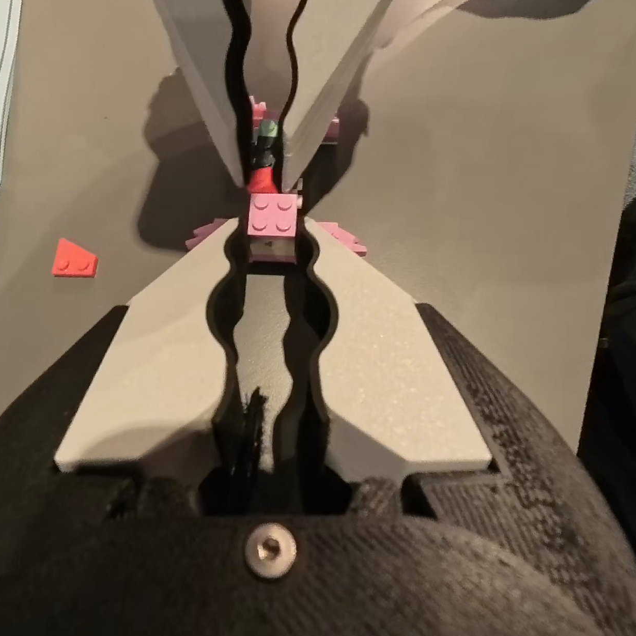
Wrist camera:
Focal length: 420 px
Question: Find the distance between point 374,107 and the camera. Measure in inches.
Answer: 7.3 in

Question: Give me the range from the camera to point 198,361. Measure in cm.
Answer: 8.0 cm

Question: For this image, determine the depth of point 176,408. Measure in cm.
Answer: 7.2 cm

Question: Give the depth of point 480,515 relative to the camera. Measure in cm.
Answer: 6.4 cm

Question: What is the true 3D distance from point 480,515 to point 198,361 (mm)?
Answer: 52 mm

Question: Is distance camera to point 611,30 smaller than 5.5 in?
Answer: Nope

